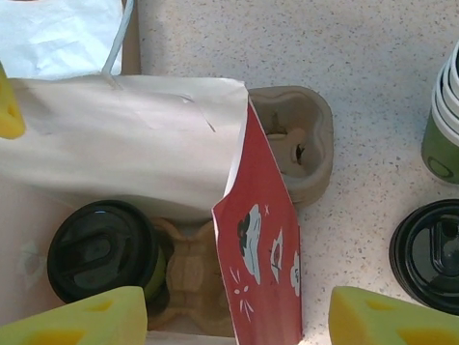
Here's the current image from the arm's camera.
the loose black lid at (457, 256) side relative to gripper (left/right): right
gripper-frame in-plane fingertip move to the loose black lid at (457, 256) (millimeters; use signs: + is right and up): [184, -132]
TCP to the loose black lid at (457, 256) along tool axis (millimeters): 176
